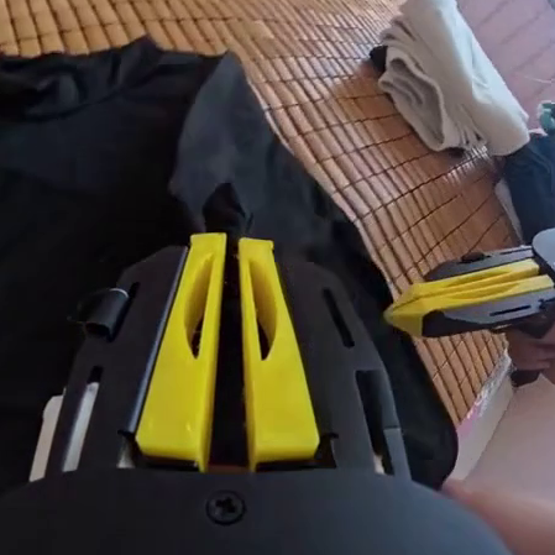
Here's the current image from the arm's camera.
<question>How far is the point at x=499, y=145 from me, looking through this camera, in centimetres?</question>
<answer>Somewhere near 53.0 centimetres.</answer>
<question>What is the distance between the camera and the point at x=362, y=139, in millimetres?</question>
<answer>Looks like 490 millimetres.</answer>
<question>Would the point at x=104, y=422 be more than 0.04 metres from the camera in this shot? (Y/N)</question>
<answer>Y</answer>
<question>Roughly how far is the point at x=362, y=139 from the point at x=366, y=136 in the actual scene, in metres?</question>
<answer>It comes to 0.012 metres.</answer>
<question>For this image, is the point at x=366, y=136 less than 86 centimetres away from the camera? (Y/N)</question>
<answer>Y</answer>
